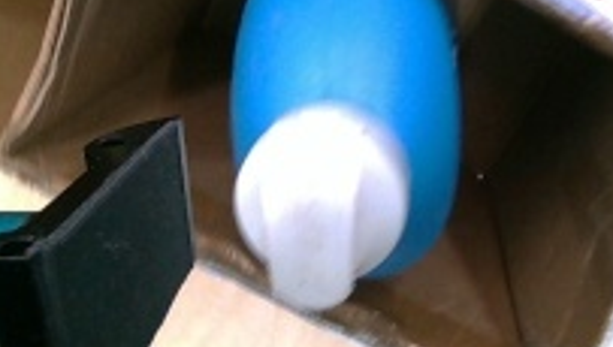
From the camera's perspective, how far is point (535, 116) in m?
0.28

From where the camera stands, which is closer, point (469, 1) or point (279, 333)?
point (469, 1)

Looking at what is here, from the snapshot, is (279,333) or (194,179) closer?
(194,179)

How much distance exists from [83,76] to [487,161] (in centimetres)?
19.8

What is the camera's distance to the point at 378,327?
17.6 cm

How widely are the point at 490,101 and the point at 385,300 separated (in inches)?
6.06

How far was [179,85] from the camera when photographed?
0.24 m

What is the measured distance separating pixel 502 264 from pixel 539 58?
11.0 cm

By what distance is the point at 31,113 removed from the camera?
0.546 ft

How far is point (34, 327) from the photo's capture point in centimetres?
7.2

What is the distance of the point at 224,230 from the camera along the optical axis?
7.09 inches

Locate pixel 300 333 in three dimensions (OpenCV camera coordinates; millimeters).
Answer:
(-2, 93, 393)

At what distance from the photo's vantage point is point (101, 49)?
0.625 feet

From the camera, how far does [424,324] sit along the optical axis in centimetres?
18.6

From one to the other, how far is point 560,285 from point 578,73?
10.4 cm

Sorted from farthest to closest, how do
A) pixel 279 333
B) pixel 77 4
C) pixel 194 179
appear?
pixel 279 333 → pixel 194 179 → pixel 77 4

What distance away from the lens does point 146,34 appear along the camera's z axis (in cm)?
22.8

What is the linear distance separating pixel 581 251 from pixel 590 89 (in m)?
0.08

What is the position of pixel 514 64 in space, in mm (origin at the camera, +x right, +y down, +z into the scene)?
(98, -51, 298)

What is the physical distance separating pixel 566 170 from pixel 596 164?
2.2 cm

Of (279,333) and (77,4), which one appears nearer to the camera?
(77,4)

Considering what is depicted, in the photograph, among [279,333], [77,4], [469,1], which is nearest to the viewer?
[77,4]

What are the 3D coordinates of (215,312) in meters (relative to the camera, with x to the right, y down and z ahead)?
(-0.050, 0.080, 0.392)
